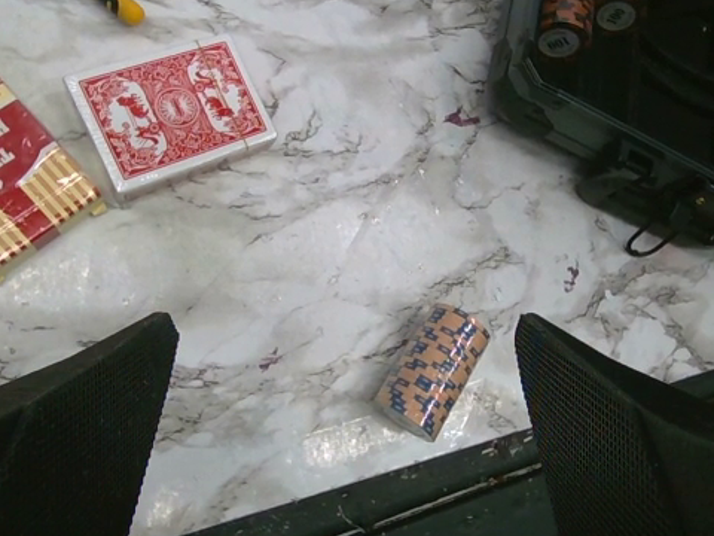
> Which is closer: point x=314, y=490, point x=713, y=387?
Point x=314, y=490.
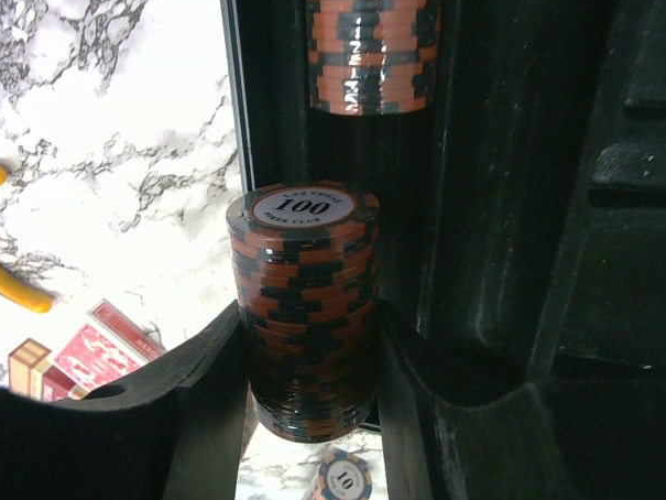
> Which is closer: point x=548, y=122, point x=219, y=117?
Point x=548, y=122.
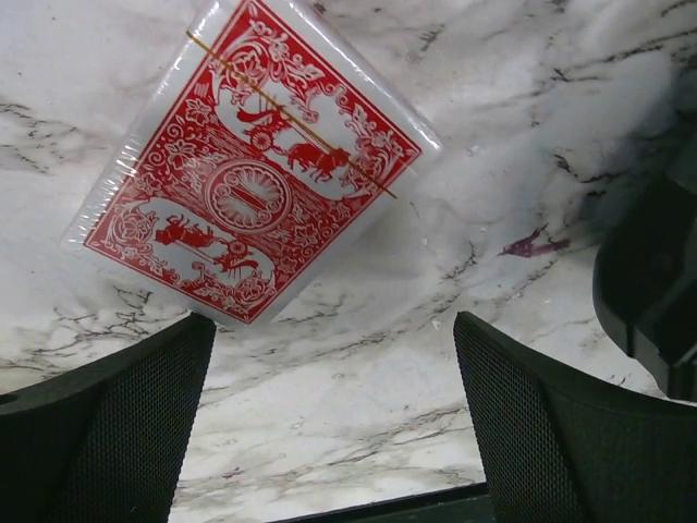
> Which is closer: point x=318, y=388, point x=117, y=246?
Point x=117, y=246.
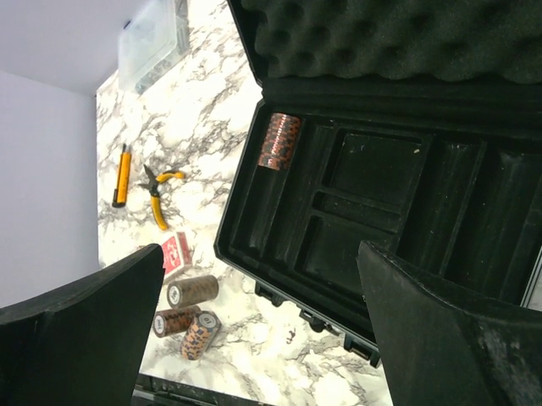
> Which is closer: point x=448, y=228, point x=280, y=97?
Point x=448, y=228.
